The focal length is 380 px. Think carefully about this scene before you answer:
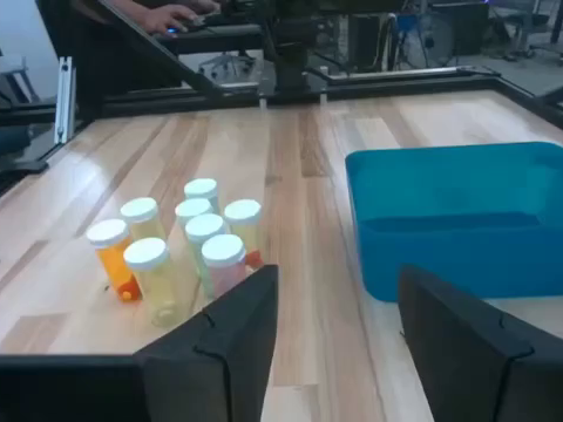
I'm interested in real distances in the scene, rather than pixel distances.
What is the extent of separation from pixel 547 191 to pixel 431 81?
1.465 ft

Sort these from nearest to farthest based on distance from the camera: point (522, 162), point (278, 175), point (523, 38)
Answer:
point (522, 162) < point (278, 175) < point (523, 38)

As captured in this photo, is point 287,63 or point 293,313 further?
point 287,63

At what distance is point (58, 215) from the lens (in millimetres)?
426

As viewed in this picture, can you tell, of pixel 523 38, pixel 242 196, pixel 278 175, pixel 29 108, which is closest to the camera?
pixel 242 196

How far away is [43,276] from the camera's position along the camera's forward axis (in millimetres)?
339

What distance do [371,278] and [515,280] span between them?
9.8 centimetres

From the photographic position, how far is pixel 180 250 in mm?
351

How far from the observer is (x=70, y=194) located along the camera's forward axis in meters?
0.467

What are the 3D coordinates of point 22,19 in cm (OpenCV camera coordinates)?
(-136.7, -101.6, 209.7)

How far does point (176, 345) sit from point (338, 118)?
0.583 metres

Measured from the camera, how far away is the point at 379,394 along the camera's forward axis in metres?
0.215

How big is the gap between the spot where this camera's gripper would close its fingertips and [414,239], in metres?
0.137

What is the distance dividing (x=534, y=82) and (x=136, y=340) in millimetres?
3499

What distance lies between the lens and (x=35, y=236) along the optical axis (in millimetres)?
395

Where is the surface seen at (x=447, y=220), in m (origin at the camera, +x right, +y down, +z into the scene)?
(0.156, 0.009, 0.349)

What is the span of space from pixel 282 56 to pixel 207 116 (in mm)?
165

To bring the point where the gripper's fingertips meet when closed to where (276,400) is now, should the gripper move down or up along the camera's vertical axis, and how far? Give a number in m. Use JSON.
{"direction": "down", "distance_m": 0.090}

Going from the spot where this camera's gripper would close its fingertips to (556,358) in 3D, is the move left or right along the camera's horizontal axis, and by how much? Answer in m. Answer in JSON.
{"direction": "right", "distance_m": 0.025}

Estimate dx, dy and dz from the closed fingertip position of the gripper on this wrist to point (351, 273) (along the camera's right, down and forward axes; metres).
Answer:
(0.039, 0.031, 0.195)

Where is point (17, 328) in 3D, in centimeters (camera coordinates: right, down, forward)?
(-19.3, 8.6, 28.8)

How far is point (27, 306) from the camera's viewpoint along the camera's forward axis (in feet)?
1.009

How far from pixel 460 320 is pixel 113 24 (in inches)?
29.16

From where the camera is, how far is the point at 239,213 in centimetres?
27.7

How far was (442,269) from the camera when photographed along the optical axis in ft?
0.809

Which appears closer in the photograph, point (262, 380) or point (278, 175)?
point (262, 380)

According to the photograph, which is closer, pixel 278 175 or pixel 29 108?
pixel 278 175
